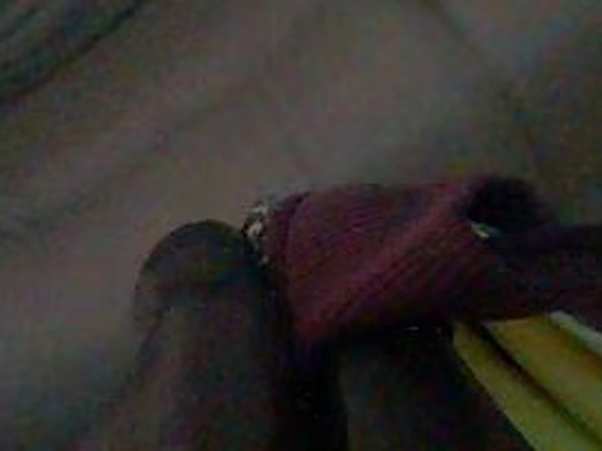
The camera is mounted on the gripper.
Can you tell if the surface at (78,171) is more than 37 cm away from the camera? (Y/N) Y.
